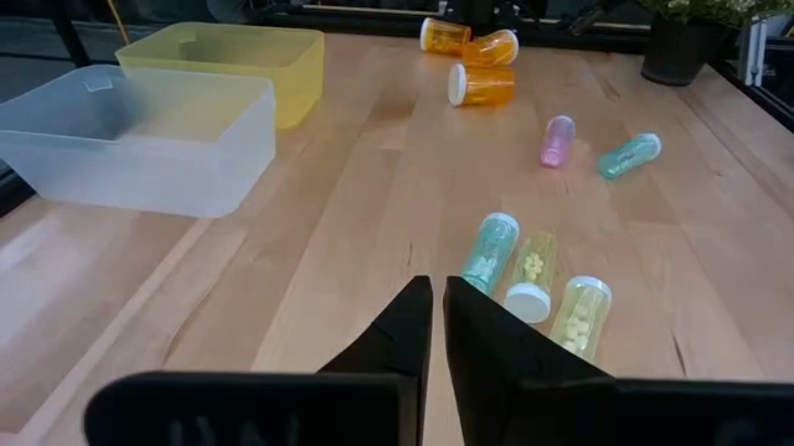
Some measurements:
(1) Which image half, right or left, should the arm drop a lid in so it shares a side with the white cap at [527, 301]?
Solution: right
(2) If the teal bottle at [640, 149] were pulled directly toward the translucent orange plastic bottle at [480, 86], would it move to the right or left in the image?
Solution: left
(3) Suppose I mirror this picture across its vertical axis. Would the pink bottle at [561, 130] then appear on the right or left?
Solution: left
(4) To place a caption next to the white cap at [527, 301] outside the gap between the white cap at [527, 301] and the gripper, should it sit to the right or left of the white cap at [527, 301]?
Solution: right
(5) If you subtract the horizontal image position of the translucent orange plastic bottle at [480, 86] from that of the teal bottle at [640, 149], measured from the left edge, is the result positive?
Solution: yes
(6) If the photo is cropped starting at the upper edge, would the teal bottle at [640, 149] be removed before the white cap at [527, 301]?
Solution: yes
